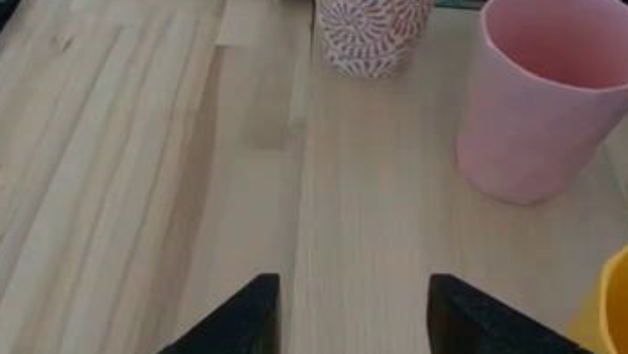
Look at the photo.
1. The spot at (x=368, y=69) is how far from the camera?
40.5cm
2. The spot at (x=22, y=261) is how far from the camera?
47.6cm
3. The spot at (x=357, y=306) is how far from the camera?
30.4cm
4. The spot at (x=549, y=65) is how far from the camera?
34.3cm
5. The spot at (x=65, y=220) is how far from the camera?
50.4cm
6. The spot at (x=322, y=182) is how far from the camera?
35.6cm
